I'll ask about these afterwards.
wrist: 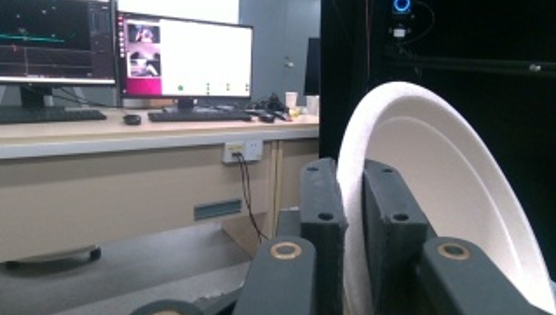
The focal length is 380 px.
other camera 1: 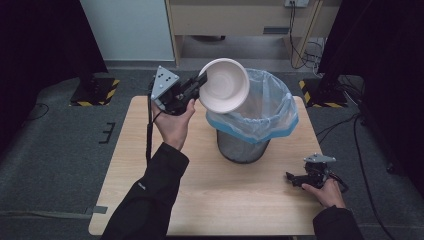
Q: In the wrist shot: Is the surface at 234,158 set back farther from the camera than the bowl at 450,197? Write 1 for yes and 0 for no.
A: 1
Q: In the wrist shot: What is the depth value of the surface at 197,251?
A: Roughly 2.05 m
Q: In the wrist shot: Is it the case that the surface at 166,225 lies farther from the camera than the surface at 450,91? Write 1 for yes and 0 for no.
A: 1
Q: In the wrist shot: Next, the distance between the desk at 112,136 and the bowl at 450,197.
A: Roughly 1.34 m
